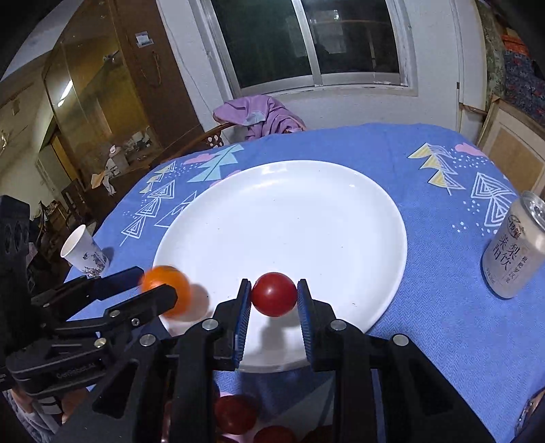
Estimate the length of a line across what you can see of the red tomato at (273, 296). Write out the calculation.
Actual size ≈ 2.7 cm
Endpoints: (262, 314), (286, 276)
Size in pixels = √((286 - 262)² + (314 - 276)²) = 45 px
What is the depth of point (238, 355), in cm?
7.1
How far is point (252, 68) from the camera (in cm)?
105.8
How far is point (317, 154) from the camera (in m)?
0.337
